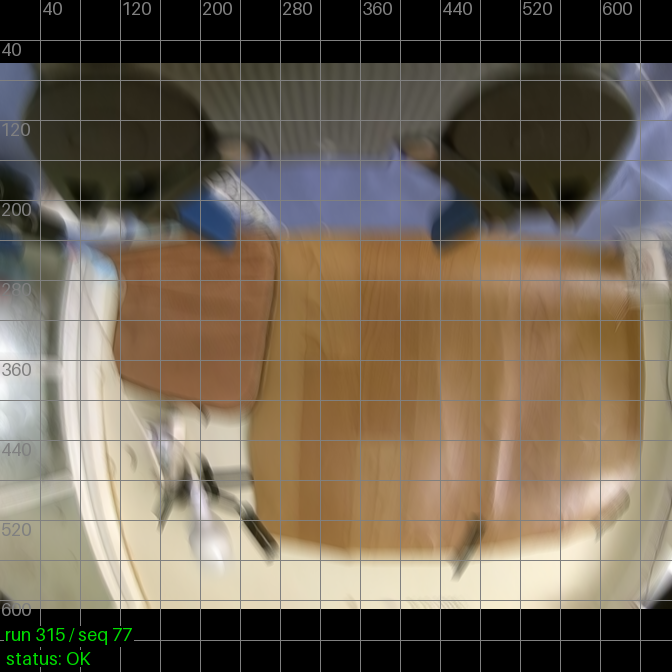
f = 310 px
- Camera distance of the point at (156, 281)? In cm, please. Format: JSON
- {"estimate_cm": 54.1}
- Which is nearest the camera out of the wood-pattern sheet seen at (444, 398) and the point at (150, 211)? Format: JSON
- {"estimate": "point at (150, 211)"}
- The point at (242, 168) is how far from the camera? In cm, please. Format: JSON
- {"estimate_cm": 25.0}
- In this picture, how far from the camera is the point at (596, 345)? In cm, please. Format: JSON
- {"estimate_cm": 40.7}
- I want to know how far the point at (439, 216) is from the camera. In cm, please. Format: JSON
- {"estimate_cm": 11.9}
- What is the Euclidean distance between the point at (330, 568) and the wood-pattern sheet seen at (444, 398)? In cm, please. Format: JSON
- {"estimate_cm": 39.2}
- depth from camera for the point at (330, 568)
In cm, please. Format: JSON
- {"estimate_cm": 45.6}
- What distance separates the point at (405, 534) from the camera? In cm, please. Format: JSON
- {"estimate_cm": 43.3}
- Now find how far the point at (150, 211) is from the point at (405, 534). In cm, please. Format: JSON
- {"estimate_cm": 56.7}
